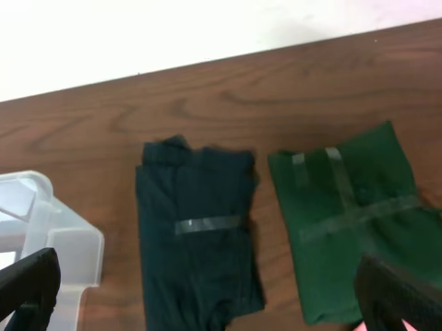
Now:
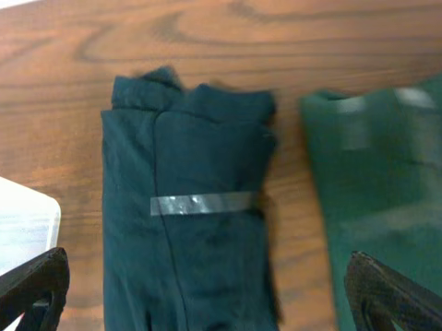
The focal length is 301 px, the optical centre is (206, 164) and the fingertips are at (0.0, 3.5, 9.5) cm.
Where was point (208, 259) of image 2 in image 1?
[216, 259]
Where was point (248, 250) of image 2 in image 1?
[241, 252]
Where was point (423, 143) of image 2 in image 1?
[338, 179]
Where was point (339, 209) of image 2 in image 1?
[295, 223]
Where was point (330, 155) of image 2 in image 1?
[289, 190]
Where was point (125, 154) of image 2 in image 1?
[155, 196]
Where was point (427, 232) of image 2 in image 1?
[345, 232]
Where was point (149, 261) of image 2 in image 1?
[176, 264]
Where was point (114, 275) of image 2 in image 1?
[151, 276]
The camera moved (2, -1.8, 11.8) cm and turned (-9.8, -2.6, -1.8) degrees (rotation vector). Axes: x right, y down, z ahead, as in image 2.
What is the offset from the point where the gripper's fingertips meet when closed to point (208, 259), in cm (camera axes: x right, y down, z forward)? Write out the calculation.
Match in image 1: (216, 259)
Lens distortion: small
Corrected for the turn = (216, 259) rotated by (9.8, 2.6, 1.8) degrees = (227, 205)
Shift in y = 205 - 259 = -54 px
Pixels from centre = 205 - 164 = 41 px
Depth = (focal length × move down - pixels from centre × move ahead) / shift = (301 × (-1.8) - 41 × 11.8) / (-54) = (-541.8 - 483.8) / (-54) = -1025.6 / (-54) = 19.0 cm
Right of the camera = (x - centre x) × depth / focal length = (208 - 206) × 19.0 / 301 = 0.1 cm
Down from the camera = (y - centre y) × depth / focal length = (259 - 164) × 19.0 / 301 = 6.0 cm
Offset = (right, down, depth) - fingertips = (0.1, 6.0, 19.0) - (0.0, 3.5, 9.5) = (0.1, 2.5, 9.5) cm
Would closing now pinch that exact spot? no
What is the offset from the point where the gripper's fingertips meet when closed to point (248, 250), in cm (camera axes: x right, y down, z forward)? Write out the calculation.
Match in image 1: (241, 252)
Lens distortion: small
Corrected for the turn = (241, 252) rotated by (9.8, 2.6, 1.8) degrees = (252, 200)
Shift in y = 200 - 250 = -50 px
Pixels from centre = 200 - 164 = 36 px
Depth = (focal length × move down - pixels from centre × move ahead) / shift = (301 × (-1.8) - 36 × 11.8) / (-50) = (-541.8 - 424.8) / (-50) = -966.6 / (-50) = 19.3 cm
Right of the camera = (x - centre x) × depth / focal length = (248 - 206) × 19.3 / 301 = 2.7 cm
Down from the camera = (y - centre y) × depth / focal length = (250 - 164) × 19.3 / 301 = 5.5 cm
Offset = (right, down, depth) - fingertips = (2.7, 5.5, 19.3) - (0.0, 3.5, 9.5) = (2.7, 2.0, 9.8) cm
Would closing now pinch that exact spot? no
